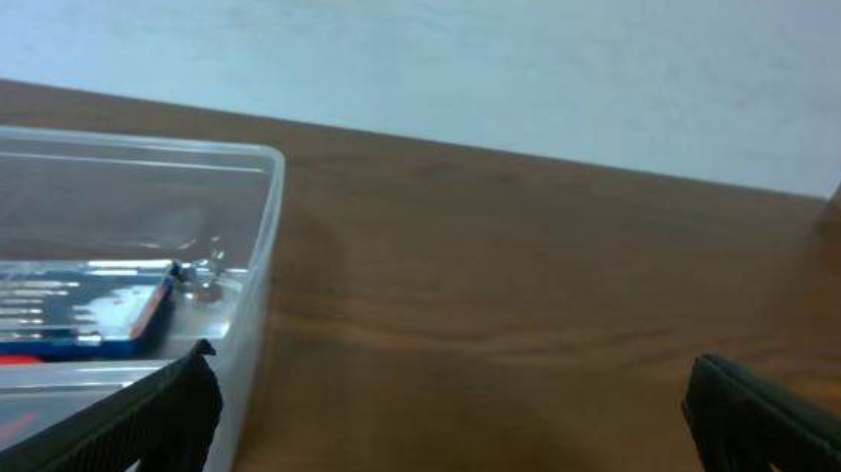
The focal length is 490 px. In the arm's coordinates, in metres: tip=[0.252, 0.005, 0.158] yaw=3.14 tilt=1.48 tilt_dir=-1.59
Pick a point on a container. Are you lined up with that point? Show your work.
Container: at (80, 195)
Going straight down, the gripper lands: below the picture
Error right in the picture ~ -0.230 m
Error up in the picture ~ 0.218 m
Picture right, in the arm's axes = (cos(yaw), sin(yaw)) = (cos(3.14), sin(3.14)) = (-1.000, 0.002)
Picture up, in the arm's axes = (-sin(yaw), cos(yaw)) = (-0.002, -1.000)
Move = error right * picture right + error up * picture up = -0.230 * (-1.000, 0.002) + 0.218 * (-0.002, -1.000) = (0.230, -0.218) m
Target = tip + move = (0.252, 0.005) + (0.230, -0.218) = (0.482, -0.213) m
Length of the move = sqrt(0.230**2 + (-0.218)**2) = 0.317 m
Lined up (within 0.02 m)? 0.317 >= 0.02, so no
